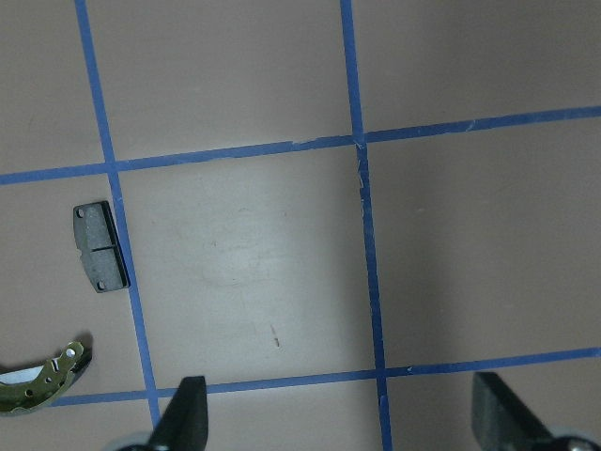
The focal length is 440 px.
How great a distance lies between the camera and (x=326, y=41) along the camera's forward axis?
0.397 meters

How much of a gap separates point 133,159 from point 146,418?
27.5 centimetres

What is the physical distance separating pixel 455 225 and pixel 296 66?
21.5cm

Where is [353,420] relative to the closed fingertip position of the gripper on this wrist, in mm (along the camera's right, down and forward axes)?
(41, 147, 301)

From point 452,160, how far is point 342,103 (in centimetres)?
11.7

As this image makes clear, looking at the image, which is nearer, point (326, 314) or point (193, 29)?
point (193, 29)

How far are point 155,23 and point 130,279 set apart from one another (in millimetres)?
246

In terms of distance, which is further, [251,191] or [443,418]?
[443,418]

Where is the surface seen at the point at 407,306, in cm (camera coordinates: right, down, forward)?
(10.5, 8.0, 43.9)

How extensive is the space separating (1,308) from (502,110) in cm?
53.6

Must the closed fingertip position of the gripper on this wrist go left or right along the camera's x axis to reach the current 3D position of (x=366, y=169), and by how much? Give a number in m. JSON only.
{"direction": "right", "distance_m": 0.048}

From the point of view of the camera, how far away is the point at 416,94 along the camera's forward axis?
40.3 centimetres

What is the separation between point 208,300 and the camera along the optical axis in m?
0.443

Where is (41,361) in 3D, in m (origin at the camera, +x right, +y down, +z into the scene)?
(-0.276, 0.142, 0.459)

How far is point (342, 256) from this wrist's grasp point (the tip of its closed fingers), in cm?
27.4

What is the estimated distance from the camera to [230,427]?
1.532 ft

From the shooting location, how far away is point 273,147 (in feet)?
1.360

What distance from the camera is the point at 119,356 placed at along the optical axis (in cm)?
45.6

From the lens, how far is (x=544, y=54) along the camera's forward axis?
394mm

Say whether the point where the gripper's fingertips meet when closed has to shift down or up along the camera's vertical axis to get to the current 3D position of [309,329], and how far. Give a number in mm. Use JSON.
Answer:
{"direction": "down", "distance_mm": 47}

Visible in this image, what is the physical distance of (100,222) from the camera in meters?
0.421

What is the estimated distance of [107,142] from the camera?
16.45 inches

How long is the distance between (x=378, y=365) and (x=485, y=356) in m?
0.108

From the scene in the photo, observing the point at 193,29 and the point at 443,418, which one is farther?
the point at 443,418

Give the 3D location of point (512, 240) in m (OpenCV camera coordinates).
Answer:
(0.204, 0.012, 0.424)
